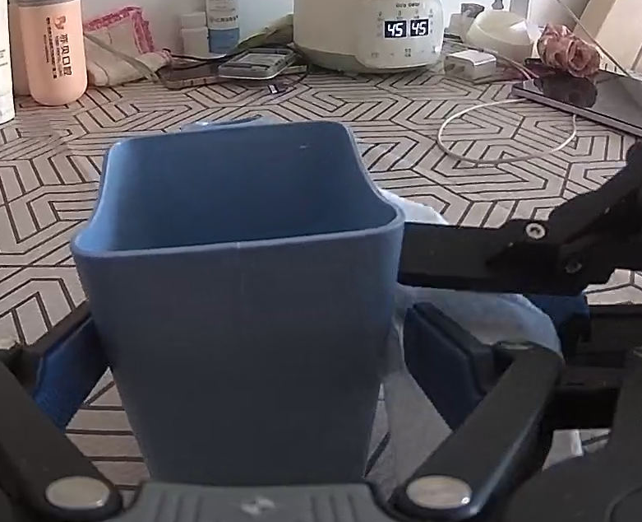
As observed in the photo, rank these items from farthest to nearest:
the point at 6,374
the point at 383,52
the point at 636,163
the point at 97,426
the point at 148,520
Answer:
1. the point at 383,52
2. the point at 97,426
3. the point at 636,163
4. the point at 6,374
5. the point at 148,520

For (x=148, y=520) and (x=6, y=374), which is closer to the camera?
(x=148, y=520)

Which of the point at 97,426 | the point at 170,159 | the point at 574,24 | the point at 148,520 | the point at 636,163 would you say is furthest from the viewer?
the point at 574,24

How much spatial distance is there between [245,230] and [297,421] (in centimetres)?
5.9

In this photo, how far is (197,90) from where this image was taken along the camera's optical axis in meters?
0.572

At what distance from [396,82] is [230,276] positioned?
0.527 metres

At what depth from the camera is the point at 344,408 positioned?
0.438ft

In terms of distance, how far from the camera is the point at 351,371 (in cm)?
12.8

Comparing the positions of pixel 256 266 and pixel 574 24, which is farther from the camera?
pixel 574 24

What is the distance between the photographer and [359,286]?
0.117m

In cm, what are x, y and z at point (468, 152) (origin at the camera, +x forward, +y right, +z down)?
(43.8, 11.0, -7.7)

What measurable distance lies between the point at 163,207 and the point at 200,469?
70mm

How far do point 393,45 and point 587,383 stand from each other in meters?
0.537

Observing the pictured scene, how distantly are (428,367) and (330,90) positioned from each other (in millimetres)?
480

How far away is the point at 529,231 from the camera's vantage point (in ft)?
0.482

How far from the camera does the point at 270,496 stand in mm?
64

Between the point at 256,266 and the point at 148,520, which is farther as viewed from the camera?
the point at 256,266

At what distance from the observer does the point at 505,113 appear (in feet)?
1.697

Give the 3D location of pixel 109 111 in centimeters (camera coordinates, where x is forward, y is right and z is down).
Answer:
(52.4, -19.2, -13.4)

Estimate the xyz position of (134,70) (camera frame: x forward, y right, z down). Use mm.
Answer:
(597, -194, -197)

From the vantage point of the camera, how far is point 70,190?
37.9 centimetres

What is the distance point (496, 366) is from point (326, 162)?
0.077 meters

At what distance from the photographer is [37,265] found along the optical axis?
0.299 m
